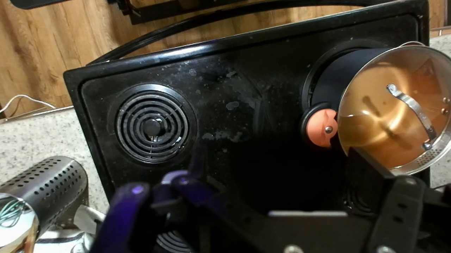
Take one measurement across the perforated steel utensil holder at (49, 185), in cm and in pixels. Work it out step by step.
Real size ≈ 11.0 cm
Edges: (30, 167), (66, 208)
Size in the image = √((66 - 30)² + (208 - 167)²) = 55 px
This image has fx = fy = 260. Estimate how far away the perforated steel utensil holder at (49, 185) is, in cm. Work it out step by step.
Depth = focal length × real size / size in the image = 260 × 11.0 / 55 = 52.0 cm
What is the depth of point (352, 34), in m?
0.53
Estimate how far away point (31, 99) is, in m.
1.35
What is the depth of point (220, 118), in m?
0.56
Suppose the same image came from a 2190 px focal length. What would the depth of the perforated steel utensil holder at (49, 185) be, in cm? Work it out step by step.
Depth = focal length × real size / size in the image = 2190 × 11.0 / 55 = 438.0 cm
